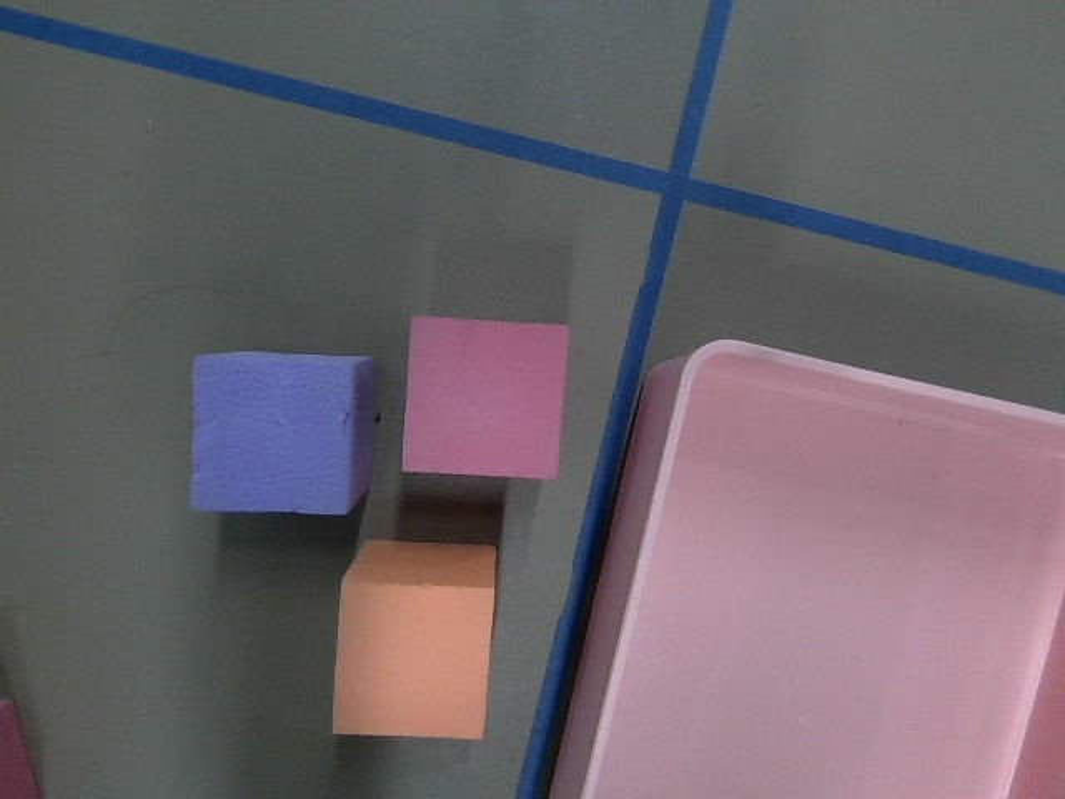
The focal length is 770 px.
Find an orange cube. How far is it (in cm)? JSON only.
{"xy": [416, 638], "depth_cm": 29.8}
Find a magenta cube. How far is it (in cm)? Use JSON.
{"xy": [485, 397], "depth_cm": 29.2}
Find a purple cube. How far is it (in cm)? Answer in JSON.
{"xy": [282, 431], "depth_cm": 28.8}
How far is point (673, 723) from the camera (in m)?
0.36
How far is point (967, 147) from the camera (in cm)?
35.6
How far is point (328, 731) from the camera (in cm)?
35.8
